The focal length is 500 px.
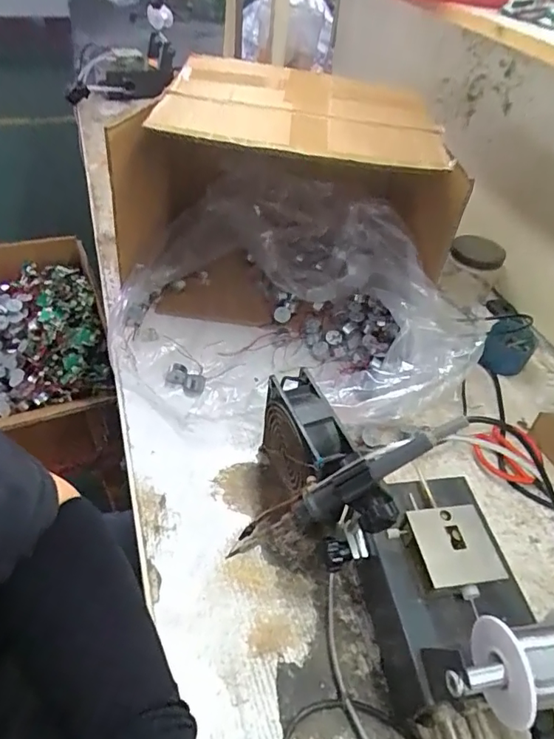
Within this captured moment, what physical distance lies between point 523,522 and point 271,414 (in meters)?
0.299

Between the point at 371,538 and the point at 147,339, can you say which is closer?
the point at 371,538

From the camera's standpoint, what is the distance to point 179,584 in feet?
1.506

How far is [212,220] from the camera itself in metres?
0.831

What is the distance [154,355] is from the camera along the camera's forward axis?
659 mm

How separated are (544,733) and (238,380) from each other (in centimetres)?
44.2

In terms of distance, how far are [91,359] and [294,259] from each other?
365 millimetres

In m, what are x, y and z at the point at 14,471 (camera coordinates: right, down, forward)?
(-0.169, 0.065, 0.321)

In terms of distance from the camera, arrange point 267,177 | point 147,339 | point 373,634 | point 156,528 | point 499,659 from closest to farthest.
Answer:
point 499,659 < point 373,634 < point 156,528 < point 147,339 < point 267,177

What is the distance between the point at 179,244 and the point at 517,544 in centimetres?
62.2

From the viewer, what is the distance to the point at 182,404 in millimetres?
607

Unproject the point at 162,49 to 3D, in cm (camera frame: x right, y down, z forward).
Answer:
(-27.9, -77.7, 121.1)

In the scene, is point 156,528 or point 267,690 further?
point 156,528

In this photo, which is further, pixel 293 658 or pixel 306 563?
pixel 306 563

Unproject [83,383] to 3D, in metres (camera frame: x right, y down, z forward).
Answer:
(-0.294, 0.022, 0.756)

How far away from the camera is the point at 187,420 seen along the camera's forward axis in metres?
0.585

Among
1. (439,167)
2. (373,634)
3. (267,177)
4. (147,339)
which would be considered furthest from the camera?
(267,177)

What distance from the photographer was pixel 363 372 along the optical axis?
0.601m

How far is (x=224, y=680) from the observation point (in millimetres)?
408

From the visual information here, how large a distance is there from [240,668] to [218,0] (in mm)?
1964

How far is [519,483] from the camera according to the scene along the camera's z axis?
569mm

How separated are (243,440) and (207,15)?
5.864ft

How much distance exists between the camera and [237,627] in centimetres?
43.8
